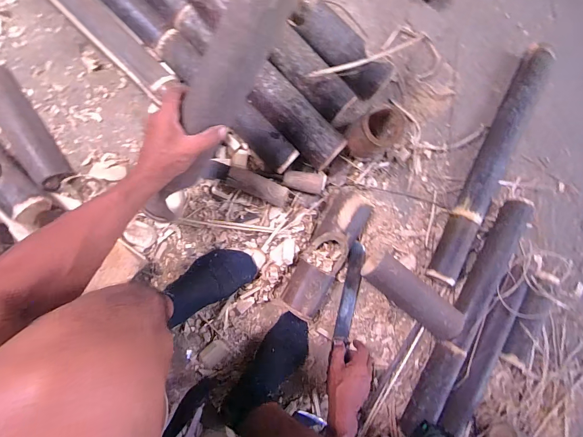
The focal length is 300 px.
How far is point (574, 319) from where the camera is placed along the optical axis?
28.99 inches

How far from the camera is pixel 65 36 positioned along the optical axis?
61.4 cm

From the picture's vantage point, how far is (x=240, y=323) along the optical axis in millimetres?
639

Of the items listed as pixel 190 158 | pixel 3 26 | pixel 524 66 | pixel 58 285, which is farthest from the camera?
pixel 524 66

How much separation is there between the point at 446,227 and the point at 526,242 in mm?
209

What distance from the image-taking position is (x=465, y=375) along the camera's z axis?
2.097ft

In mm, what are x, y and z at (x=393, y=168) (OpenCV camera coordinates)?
(236, -115, 702)

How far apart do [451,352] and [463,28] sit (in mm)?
755

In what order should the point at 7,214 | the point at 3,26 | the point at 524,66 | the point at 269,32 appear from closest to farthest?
the point at 269,32, the point at 7,214, the point at 3,26, the point at 524,66

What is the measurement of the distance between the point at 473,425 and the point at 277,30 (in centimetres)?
84.2

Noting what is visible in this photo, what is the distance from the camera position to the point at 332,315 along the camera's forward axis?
66.8 cm

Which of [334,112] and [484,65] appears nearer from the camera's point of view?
[334,112]

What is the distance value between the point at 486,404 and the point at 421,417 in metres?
0.18

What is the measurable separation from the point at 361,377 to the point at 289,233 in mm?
310

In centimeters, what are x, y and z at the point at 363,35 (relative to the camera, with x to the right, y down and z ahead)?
(16.3, -41.2, 68.5)

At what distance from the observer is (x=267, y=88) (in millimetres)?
582

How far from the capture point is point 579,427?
2.371ft

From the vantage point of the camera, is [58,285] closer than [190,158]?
Yes

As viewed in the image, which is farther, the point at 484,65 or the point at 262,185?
the point at 484,65

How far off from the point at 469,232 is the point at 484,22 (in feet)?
1.71

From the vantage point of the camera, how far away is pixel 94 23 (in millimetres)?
567

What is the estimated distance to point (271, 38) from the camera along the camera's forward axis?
39.5 cm

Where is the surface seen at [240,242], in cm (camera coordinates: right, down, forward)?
(-10.8, 5.1, 64.3)
